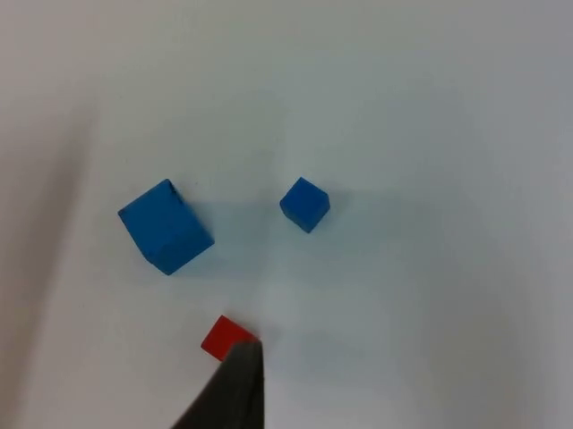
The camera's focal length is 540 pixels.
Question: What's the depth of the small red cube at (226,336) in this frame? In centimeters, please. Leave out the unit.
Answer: 40.5

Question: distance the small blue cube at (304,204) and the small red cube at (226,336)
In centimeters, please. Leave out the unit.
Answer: 12.0

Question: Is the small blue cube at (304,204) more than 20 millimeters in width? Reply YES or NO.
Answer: YES

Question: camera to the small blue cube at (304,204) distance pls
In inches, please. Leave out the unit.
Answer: 17.1

